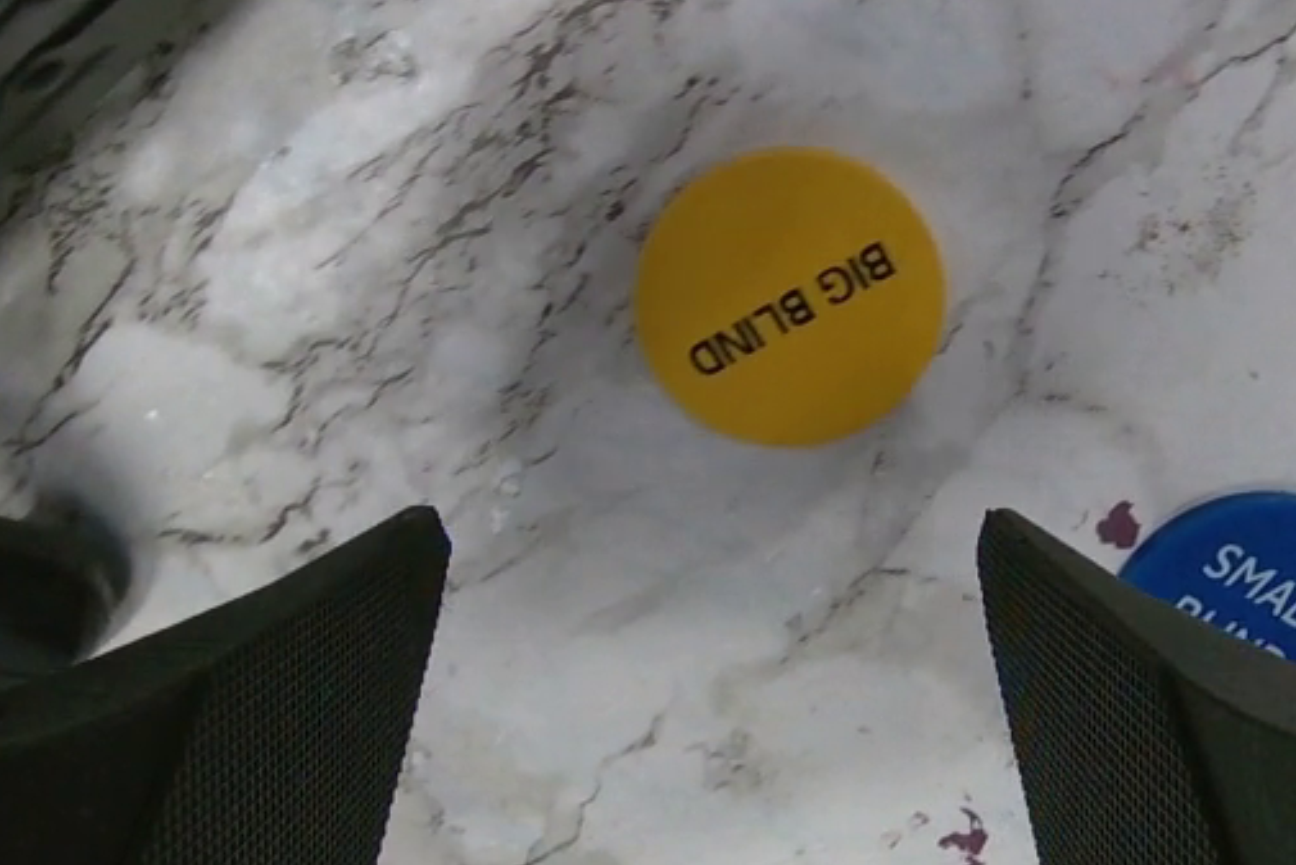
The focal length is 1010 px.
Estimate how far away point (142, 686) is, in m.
0.084
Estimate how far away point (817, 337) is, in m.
0.158
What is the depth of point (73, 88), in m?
0.125
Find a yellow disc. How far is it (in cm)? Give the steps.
Position in the image: (789, 301)
Edges: (635, 297), (943, 297)
Size in pixels = 943 - 635 = 308 px
Real size ≈ 4.7 cm
Distance = focal length × real size / size in pixels = 1010 × 4.7 / 308 = 15.4 cm
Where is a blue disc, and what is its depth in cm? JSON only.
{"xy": [1269, 565], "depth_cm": 17.8}
